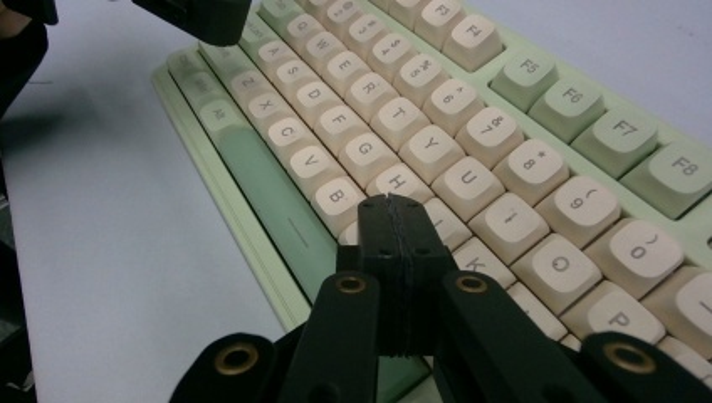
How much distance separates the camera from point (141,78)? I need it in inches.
~8.8 in.
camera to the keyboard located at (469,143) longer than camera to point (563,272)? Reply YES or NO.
YES.
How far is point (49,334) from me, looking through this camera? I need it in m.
~0.150 m.
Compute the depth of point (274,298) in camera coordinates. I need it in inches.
~4.7 in.
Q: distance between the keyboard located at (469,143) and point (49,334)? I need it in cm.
~18.4 cm.
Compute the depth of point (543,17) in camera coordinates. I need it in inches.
~7.7 in.
